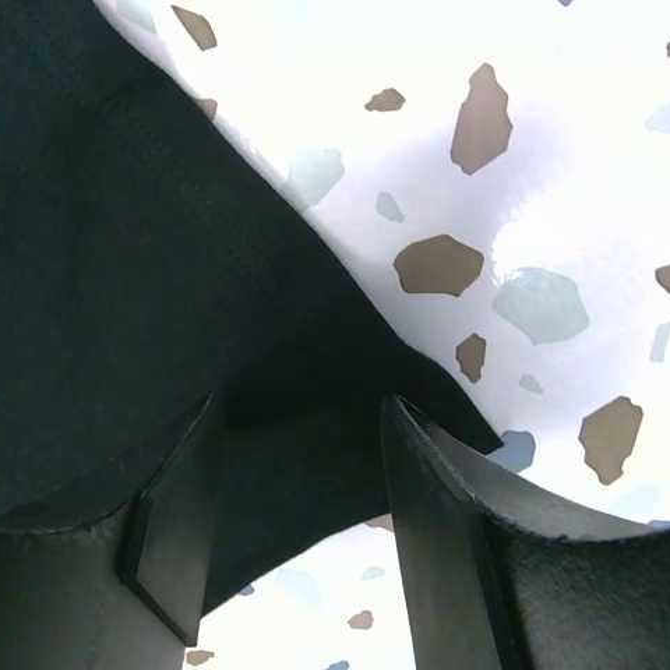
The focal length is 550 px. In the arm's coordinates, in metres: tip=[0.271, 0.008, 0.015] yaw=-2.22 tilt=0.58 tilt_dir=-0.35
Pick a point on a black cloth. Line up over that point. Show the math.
Black cloth: at (77, 265)
Spot straight below the gripper: (306, 399)
Offset right in the image ≈ -0.065 m
Offset up in the image ≈ 0.036 m
Image right, in the arm's axes = (cos(yaw), sin(yaw)) = (cos(-2.22), sin(-2.22)) = (-0.605, -0.797)
Image up, in the arm's axes = (-sin(yaw), cos(yaw)) = (0.797, -0.605)
Move = offset right × image right + offset up × image up = -0.065 × (-0.605, -0.797) + 0.036 × (0.797, -0.605) = (0.068, 0.030) m
New position = tip + move = (0.271, 0.008) + (0.068, 0.030) = (0.339, 0.038) m
Distance to move = √(0.068² + 0.030²) = 0.074 m
Lined up before the move (within 0.02 m)? 0.074 ≥ 0.02, so no
